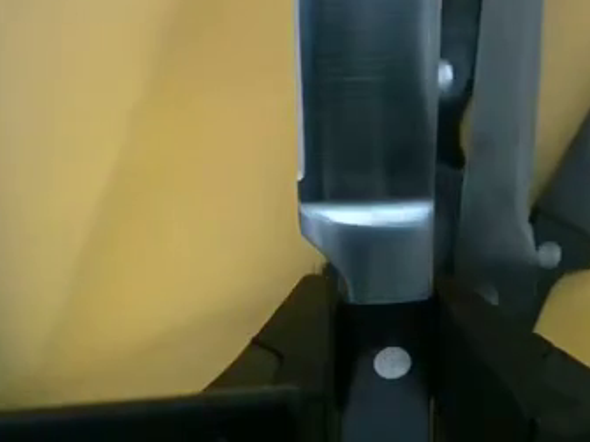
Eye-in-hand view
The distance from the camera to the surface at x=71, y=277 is 0.184 meters.
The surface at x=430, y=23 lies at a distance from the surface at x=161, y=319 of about 0.129 meters.
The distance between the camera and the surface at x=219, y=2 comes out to 0.173 meters.
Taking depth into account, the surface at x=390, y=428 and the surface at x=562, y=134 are 0.100 meters apart.
